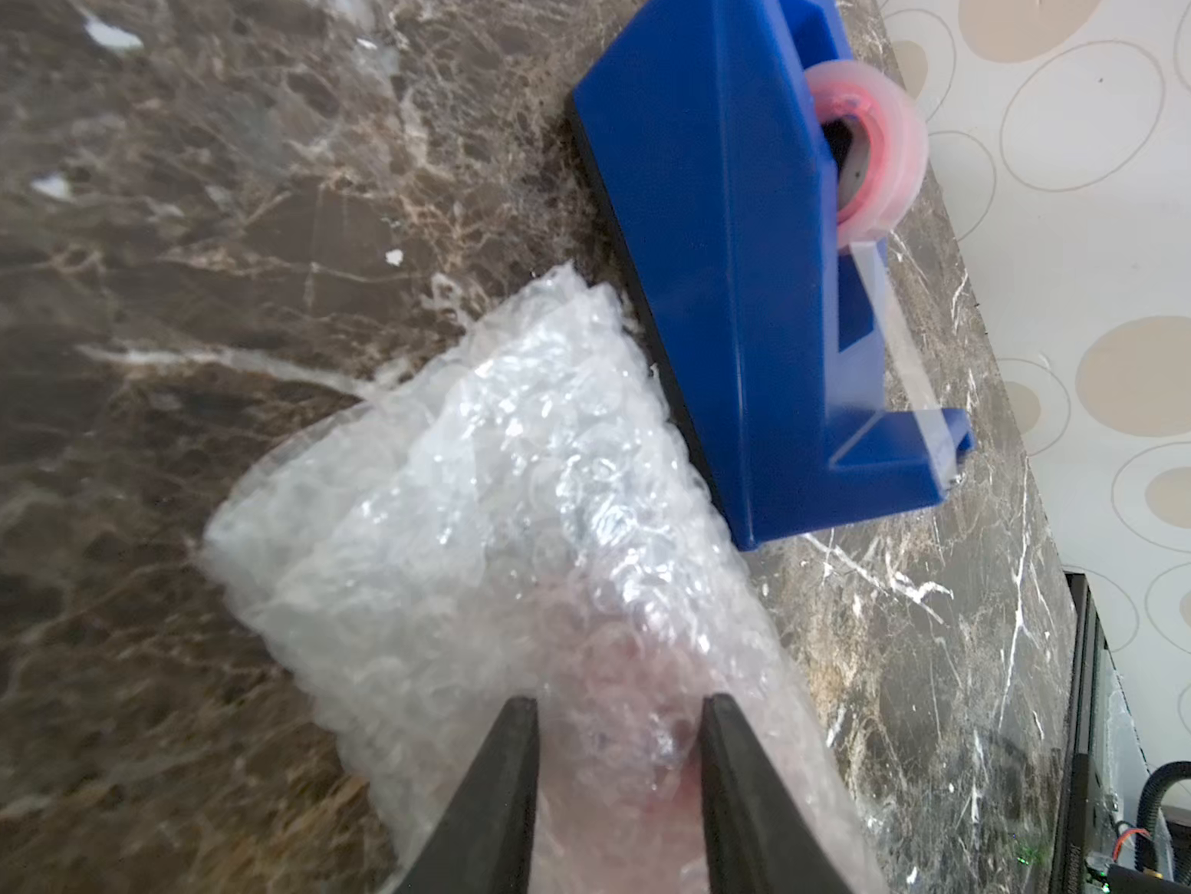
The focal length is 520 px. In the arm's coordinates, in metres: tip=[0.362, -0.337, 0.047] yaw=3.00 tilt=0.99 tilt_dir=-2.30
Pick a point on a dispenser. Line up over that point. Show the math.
Dispenser: pixel (722, 252)
Where the gripper would land: (615, 725)
Offset right in the picture: about 0.034 m
Offset up in the picture: about 0.108 m
Picture right, in the arm's axes = (cos(yaw), sin(yaw)) = (cos(3.00), sin(3.00)) = (-0.990, 0.141)
Picture up, in the arm's axes = (-sin(yaw), cos(yaw)) = (-0.141, -0.990)
Move = offset right * picture right + offset up * picture up = 0.034 * (-0.990, 0.141) + 0.108 * (-0.141, -0.990) = (-0.049, -0.102) m
New position = tip + move = (0.362, -0.337) + (-0.049, -0.102) = (0.313, -0.439) m
Distance to move = sqrt((-0.049)^2 + (-0.102)^2) = 0.113 m
Lined up before the move (within 0.02 m)? 0.113 >= 0.02, so no
